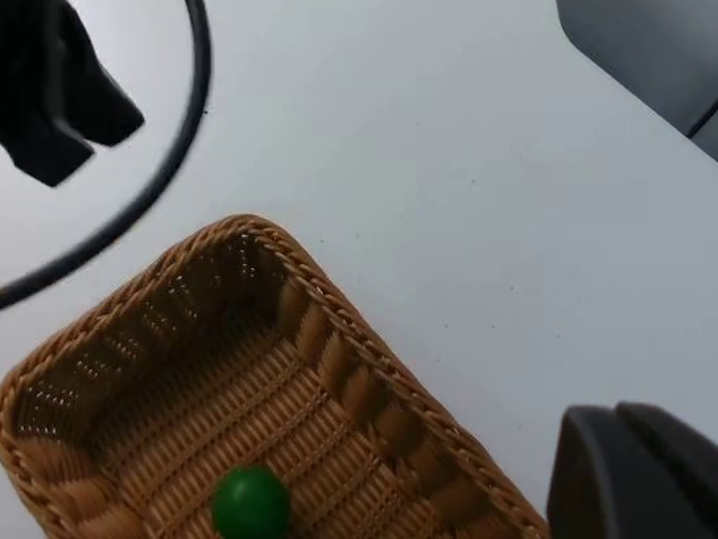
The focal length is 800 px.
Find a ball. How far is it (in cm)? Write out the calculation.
Position in the image: (251, 503)
Endpoints: (211, 502), (289, 502)
Size in the image = 289 − 211 = 78 px
True size ≈ 4.2 cm
Depth = focal length × true size ÷ size in the image = 800 × 4.2 ÷ 78 = 43.1 cm
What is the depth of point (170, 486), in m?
0.46
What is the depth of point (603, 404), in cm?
50.1
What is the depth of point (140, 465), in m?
0.47
